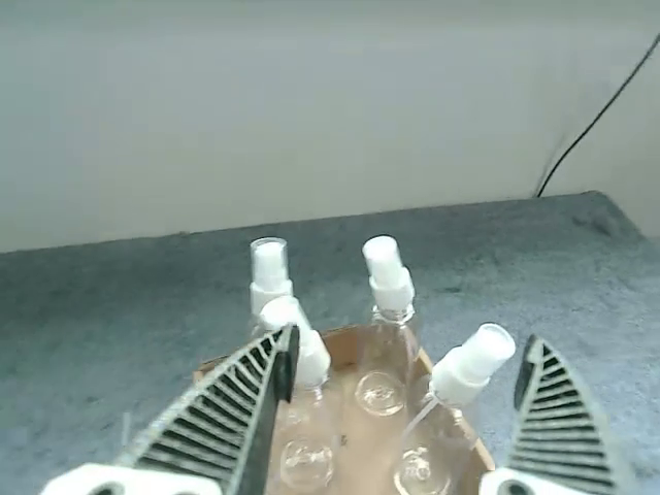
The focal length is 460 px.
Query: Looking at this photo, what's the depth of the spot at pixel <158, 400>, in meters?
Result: Depth: 0.340m.
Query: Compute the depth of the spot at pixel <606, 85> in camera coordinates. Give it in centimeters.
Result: About 48.3cm from the camera.
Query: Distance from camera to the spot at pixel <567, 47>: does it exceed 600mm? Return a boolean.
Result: False
